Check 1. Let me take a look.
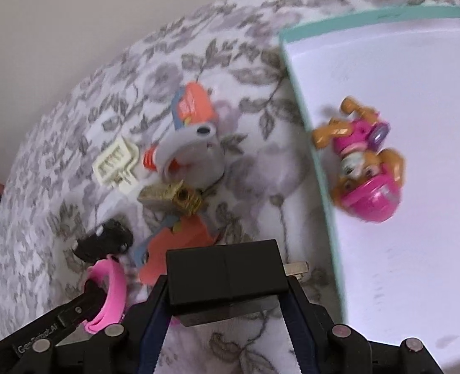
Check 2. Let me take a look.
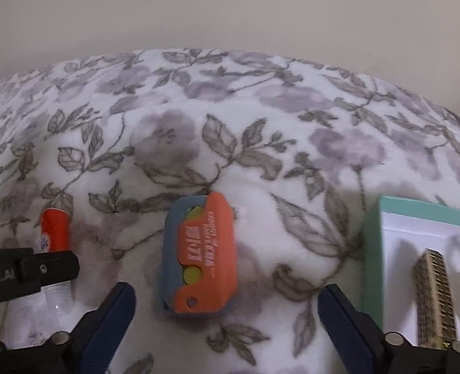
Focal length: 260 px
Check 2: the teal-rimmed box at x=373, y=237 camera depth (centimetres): 13.0
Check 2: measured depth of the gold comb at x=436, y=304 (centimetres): 9.0
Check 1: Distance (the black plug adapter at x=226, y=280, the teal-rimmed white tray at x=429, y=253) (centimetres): 11.9
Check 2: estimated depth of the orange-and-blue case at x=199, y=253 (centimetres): 12.9
